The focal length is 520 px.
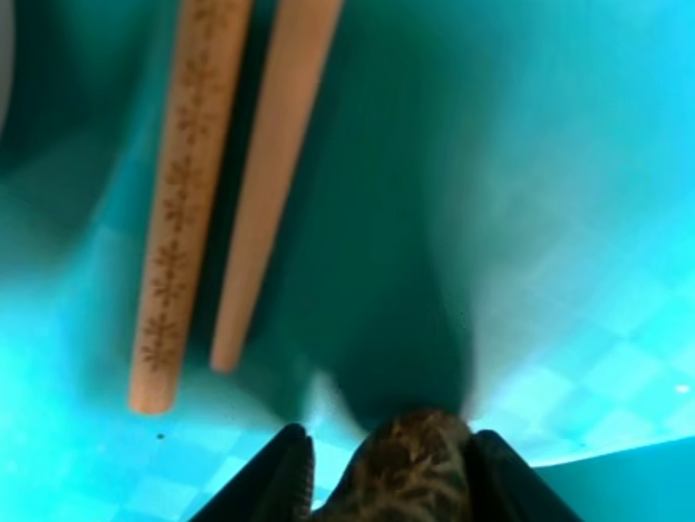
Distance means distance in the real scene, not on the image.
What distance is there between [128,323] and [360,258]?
1.59 inches

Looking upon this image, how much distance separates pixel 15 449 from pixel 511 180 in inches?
4.09

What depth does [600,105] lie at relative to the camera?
2.80 inches

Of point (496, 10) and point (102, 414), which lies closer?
point (496, 10)

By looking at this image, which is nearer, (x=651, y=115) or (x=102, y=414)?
(x=651, y=115)

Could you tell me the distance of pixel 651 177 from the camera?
0.251ft

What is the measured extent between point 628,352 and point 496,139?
0.051 meters

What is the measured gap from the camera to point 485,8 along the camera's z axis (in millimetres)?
66

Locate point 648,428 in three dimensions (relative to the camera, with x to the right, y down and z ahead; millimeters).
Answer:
(64, 36, 105)

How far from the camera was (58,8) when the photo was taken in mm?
65

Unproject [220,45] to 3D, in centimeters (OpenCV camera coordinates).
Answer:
(-1.5, -2.6, 6.3)

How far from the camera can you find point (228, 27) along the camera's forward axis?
62 mm

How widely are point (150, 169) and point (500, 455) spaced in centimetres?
6.7

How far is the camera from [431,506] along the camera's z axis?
0.073 meters

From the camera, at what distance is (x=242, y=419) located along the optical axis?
10.0 centimetres

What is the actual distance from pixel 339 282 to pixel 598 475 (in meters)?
0.073

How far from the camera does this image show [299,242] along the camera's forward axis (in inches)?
3.21

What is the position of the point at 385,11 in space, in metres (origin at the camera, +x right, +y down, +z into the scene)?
(0.005, -0.031, 0.065)

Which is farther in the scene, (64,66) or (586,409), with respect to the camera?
(586,409)

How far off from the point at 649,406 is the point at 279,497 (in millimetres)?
77

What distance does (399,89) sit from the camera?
0.230 ft
